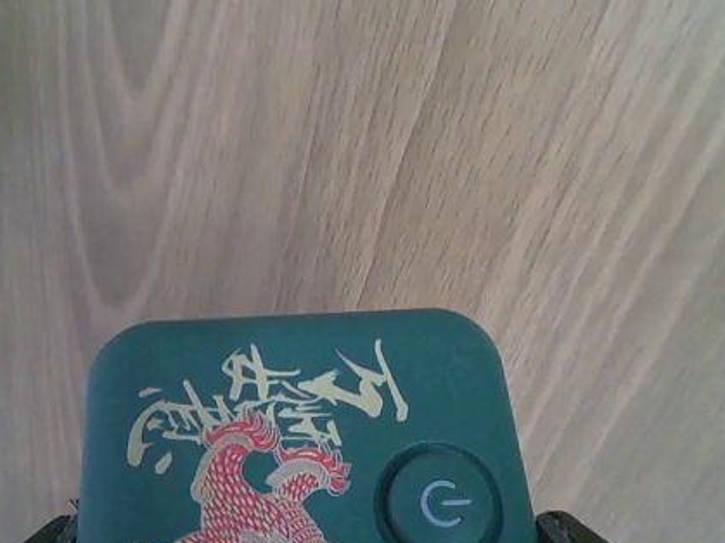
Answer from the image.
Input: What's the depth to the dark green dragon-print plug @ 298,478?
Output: 0.077 m
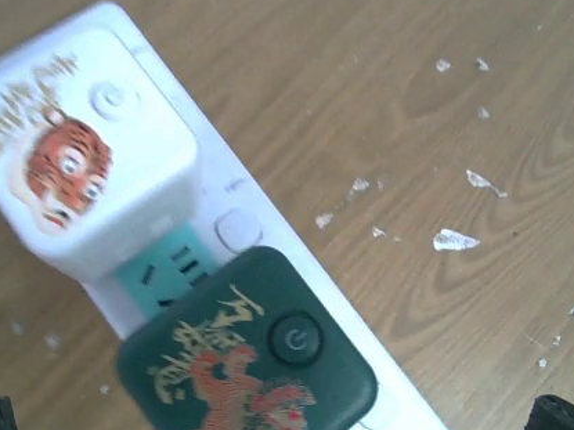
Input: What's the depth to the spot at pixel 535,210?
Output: 0.270 m
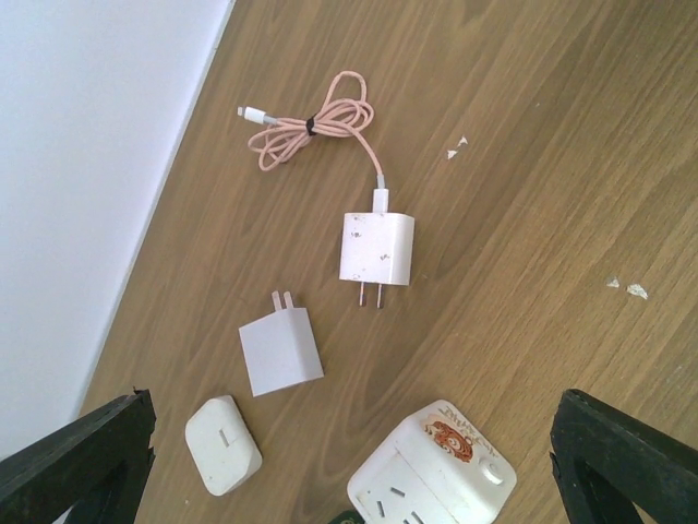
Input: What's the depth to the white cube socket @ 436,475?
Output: 0.194 m
